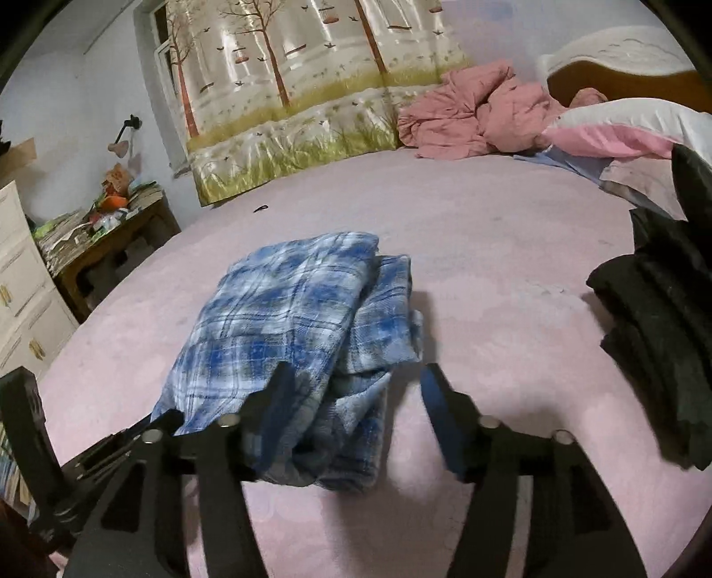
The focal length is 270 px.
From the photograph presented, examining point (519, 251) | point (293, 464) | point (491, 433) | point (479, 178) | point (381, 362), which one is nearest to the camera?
point (491, 433)

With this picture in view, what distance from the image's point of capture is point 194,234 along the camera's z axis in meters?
0.95

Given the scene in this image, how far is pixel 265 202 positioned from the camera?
3.124 ft

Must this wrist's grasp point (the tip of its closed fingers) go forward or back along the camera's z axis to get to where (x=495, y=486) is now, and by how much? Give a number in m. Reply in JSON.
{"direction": "back", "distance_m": 0.083}

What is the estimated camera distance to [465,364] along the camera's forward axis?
0.648 ft

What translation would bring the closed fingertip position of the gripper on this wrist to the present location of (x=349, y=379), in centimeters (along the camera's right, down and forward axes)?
(-0.5, 1.6, 3.7)

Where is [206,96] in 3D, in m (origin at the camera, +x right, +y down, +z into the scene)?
(-0.786, -1.060, 0.990)

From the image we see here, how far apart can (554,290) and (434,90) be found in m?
1.11

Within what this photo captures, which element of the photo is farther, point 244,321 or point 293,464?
point 244,321

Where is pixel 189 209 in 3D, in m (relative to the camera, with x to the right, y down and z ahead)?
(-1.127, -0.593, 1.546)

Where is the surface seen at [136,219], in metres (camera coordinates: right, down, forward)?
(-1.380, -0.490, 1.269)

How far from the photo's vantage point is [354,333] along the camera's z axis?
0.17 metres

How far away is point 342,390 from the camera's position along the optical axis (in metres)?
0.16

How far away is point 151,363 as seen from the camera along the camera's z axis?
314 mm

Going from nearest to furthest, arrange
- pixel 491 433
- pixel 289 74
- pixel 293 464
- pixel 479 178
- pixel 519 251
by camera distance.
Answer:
pixel 491 433 < pixel 293 464 < pixel 519 251 < pixel 479 178 < pixel 289 74

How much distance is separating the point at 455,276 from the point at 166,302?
0.55 m

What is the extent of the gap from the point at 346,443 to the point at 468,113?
3.581 ft

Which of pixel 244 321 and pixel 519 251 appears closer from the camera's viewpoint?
pixel 244 321

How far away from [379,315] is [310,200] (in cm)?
68.1

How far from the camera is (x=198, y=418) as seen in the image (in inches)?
5.74

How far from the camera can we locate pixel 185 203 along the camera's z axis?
4.983ft

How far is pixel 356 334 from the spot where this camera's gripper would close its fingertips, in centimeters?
4.3

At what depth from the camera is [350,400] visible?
149 mm

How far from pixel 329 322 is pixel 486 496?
13.5 cm

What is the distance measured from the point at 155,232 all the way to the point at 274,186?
110.0 centimetres

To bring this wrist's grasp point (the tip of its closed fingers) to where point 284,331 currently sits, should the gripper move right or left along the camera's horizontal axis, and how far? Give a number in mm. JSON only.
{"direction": "left", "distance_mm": 46}

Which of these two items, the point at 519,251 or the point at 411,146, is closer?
the point at 519,251
